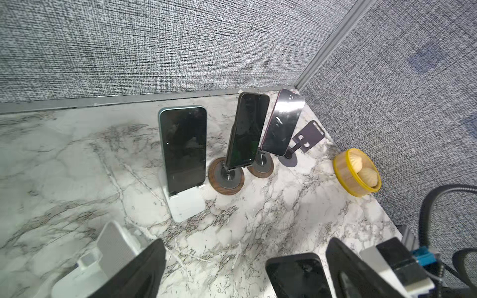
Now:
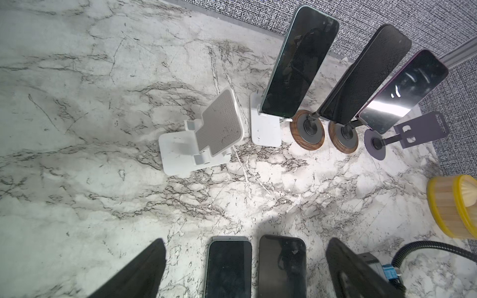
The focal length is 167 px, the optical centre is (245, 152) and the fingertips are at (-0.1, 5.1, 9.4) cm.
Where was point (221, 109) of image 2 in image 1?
[112, 241]
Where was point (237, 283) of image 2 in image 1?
out of view
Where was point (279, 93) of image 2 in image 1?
[181, 169]
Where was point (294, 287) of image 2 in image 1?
out of view
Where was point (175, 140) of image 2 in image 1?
[77, 279]
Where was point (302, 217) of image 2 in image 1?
[248, 263]
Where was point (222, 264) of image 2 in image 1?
out of view
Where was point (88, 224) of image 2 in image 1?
out of view
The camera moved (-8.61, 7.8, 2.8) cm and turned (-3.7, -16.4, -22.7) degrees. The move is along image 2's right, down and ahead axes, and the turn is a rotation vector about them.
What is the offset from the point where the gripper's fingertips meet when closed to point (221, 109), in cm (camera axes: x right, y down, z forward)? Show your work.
In image 1: (112, 241)
Lens distortion: small, but non-square pixels can throw off triangulation
Depth by eye ≈ 20.9 cm
Right of the camera ≈ -3.0 cm
Down from the camera ≈ -5.0 cm
From the fingertips = (right, down, depth) - fingertips = (-3.0, -5.0, 20.9) - (-0.1, 5.1, 9.4) = (-2.9, -10.1, 11.5) cm
Would closing now pinch that exact spot? no
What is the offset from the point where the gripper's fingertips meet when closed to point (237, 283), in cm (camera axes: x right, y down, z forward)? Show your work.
In image 1: out of view, so can't triangulate
Depth by eye ≈ 24.7 cm
Right of the camera ≈ -1.3 cm
Down from the camera ≈ 18.2 cm
From the fingertips = (right, down, depth) - fingertips = (-1.3, 18.2, 24.7) - (-0.1, 5.1, 9.4) = (-1.2, 13.1, 15.3) cm
Would closing now pinch that exact spot? no
